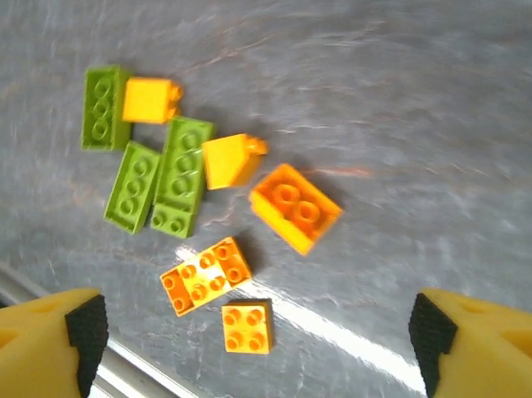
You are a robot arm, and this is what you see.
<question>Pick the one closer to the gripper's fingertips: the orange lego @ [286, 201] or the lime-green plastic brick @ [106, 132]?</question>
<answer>The orange lego.</answer>
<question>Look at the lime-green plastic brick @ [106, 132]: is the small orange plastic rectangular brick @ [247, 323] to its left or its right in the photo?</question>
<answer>Right.</answer>
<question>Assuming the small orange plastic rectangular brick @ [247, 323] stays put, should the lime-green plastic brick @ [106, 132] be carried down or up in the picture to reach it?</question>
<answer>Down.</answer>
